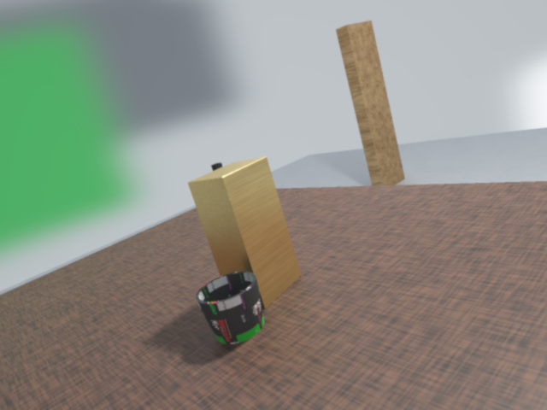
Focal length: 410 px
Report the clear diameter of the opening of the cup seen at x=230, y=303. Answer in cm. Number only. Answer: 6
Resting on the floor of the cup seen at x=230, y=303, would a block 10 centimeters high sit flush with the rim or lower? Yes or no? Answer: no
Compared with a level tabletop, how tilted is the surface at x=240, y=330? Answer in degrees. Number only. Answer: 81
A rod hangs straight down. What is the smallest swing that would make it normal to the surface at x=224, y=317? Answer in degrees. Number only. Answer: 83
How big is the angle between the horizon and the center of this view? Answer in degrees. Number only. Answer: 14
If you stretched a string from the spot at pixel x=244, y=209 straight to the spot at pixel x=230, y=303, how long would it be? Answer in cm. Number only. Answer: 11
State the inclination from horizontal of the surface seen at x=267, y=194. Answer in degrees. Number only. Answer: 90
